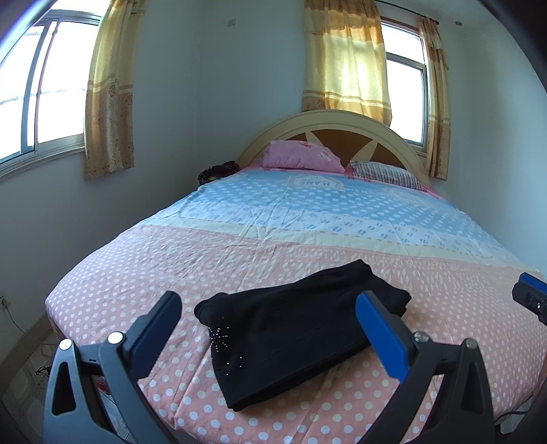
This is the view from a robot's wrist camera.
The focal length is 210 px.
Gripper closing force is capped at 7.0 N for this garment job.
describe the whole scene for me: A bedroom with a large bed, a curved headboard, and windows with yellowish curtains on two sides. A piece of black clothing lies on the near part of the bed, with pillows at the far end. Dark gripper fingers reach in from the bottom of the frame, and part of another dark gripper shows at the right edge.
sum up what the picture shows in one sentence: A robot gripper's view of a black garment lying on a bed in a room with curtained windows.
Say how far the black pants at (294,328) is from the point at (211,108). Reply in plain English. It's about 2.209m.
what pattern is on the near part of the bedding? light dots on pink
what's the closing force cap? 7.0 N
